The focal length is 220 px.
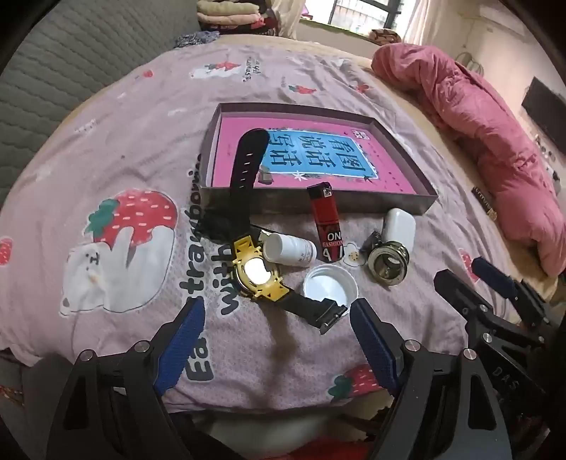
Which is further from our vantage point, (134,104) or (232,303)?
(134,104)

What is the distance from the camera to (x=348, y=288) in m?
0.19

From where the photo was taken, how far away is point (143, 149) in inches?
12.05

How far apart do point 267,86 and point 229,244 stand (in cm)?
53.0

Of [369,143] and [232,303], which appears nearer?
[232,303]

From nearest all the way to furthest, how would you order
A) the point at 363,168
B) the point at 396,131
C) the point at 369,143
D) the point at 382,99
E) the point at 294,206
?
the point at 294,206 → the point at 363,168 → the point at 369,143 → the point at 396,131 → the point at 382,99

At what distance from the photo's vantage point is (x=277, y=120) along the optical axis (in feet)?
1.20

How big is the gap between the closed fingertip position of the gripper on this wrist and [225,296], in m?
0.07

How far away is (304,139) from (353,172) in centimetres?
10.7

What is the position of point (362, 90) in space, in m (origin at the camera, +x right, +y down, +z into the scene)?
(0.267, -0.492, 0.545)

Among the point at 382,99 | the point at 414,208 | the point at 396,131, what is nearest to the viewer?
the point at 414,208

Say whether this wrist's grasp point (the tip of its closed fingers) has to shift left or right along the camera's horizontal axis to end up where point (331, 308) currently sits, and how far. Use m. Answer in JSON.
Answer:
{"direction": "right", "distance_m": 0.034}

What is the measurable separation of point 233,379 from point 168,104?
1.948 feet

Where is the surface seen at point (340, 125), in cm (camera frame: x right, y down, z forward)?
(12.0, -23.2, 37.8)

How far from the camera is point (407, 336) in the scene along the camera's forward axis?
17.1 cm

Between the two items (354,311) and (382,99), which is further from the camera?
(382,99)

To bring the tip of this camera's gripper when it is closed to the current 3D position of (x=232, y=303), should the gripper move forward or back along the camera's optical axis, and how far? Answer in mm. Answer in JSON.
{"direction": "forward", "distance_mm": 52}

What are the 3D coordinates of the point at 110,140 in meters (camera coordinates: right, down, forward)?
(-0.366, -0.221, 0.328)

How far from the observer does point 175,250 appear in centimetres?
20.1

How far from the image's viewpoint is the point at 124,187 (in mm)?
250

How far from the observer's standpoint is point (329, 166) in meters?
0.29

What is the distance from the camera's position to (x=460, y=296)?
95mm

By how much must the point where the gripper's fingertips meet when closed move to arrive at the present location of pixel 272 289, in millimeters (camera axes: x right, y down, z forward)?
(-6, 6, 56)

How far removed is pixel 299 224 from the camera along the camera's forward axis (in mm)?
241

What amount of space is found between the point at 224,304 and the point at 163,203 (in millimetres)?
151

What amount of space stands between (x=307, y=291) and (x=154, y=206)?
20.5cm

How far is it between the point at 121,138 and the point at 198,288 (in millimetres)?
395
